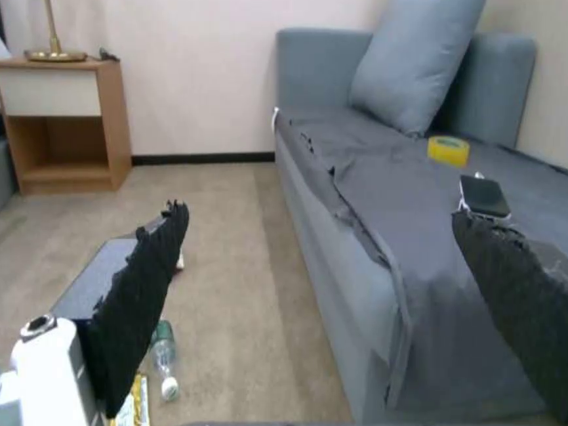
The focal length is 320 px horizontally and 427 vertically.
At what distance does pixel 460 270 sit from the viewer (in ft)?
1.649

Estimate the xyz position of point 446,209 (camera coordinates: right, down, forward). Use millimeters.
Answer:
(352, -6, 678)

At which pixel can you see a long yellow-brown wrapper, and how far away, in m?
(131, 416), 0.649 m

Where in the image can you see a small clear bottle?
[163, 356]

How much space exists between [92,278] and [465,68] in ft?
4.557

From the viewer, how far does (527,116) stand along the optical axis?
108.8cm

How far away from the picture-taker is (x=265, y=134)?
6.298ft

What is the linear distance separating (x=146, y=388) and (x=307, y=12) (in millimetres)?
1605

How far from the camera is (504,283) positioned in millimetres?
92

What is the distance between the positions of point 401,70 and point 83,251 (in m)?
1.289

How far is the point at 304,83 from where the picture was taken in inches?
67.13

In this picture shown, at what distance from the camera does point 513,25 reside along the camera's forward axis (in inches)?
44.77

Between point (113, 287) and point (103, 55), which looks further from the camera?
point (103, 55)

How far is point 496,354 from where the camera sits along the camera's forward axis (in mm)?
518

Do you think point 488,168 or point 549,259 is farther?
point 488,168

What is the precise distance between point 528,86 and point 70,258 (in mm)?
1641

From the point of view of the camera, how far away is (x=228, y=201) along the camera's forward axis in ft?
4.955

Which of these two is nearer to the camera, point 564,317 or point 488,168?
point 564,317

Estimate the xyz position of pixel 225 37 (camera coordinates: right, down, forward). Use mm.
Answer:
(-314, -717, 1745)
